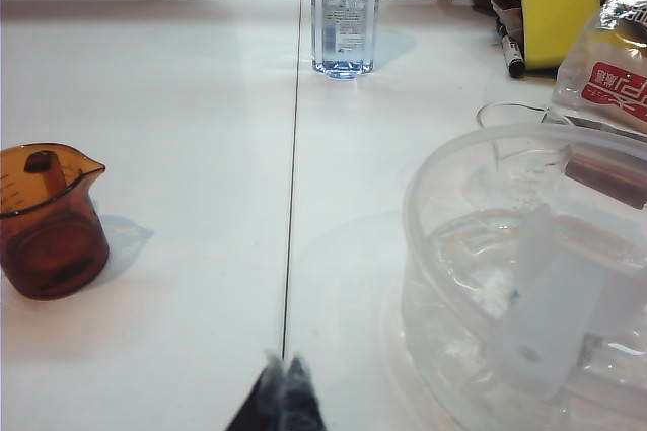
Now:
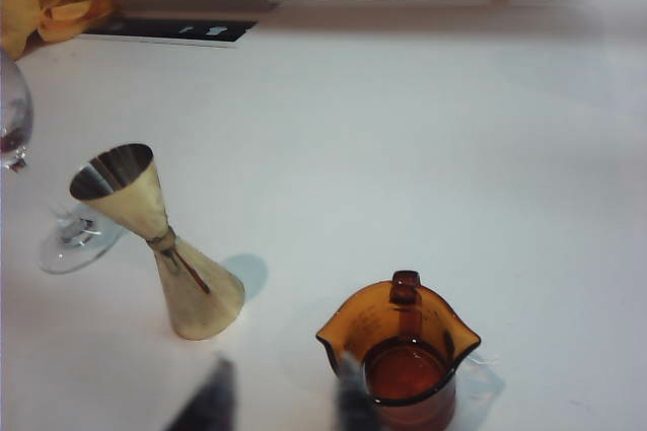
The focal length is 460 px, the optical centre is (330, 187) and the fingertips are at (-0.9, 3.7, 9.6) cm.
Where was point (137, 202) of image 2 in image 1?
out of view
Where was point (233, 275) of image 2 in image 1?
out of view
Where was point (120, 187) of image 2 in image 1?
out of view
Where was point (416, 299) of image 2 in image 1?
[53, 160]
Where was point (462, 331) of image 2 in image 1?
[90, 163]
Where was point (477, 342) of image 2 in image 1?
[101, 168]
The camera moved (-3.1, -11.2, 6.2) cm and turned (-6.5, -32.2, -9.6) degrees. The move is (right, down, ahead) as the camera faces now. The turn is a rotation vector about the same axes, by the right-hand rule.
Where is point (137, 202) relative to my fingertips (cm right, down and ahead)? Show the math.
Same point in image 1: out of view, so can't triangulate
Estimated depth ≈ 23.5 cm
Right of the camera = (x - centre x) * depth / focal length = (137 - 330) * 23.5 / 460 = -9.9 cm
Down from the camera = (y - centre y) * depth / focal length = (202 - 187) * 23.5 / 460 = 0.8 cm
Offset = (right, down, depth) - fingertips = (-9.9, 0.8, 23.5) - (-0.9, 3.7, 9.6) = (-9.0, -2.9, 13.9) cm
Would closing now pinch that exact spot? no
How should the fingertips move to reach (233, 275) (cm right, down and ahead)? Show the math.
Same point in image 1: out of view, so can't triangulate
Estimated depth ≈ 31.9 cm
Right of the camera = (x - centre x) * depth / focal length = (233 - 330) * 31.9 / 460 = -6.7 cm
Down from the camera = (y - centre y) * depth / focal length = (275 - 187) * 31.9 / 460 = 6.1 cm
Offset = (right, down, depth) - fingertips = (-6.7, 6.1, 31.9) - (-0.9, 3.7, 9.6) = (-5.8, 2.4, 22.3) cm
Would closing now pinch that exact spot? no
